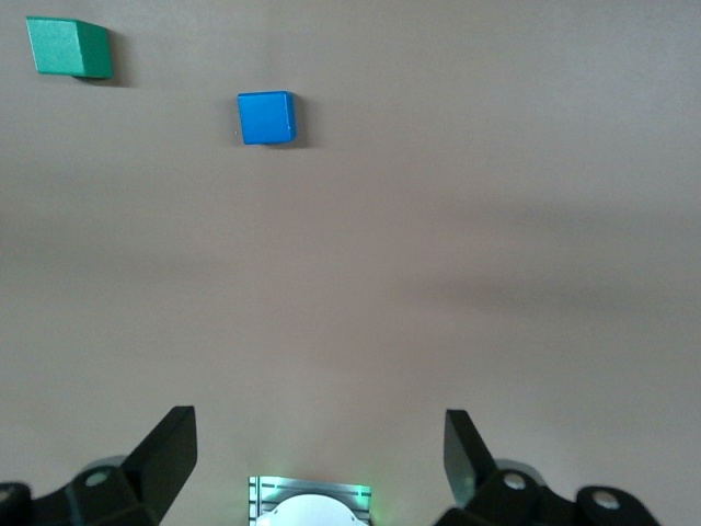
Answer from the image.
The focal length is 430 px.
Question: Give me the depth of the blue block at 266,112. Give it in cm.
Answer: The depth is 42.6 cm.

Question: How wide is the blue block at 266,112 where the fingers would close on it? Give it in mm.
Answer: Best guess: 53 mm.

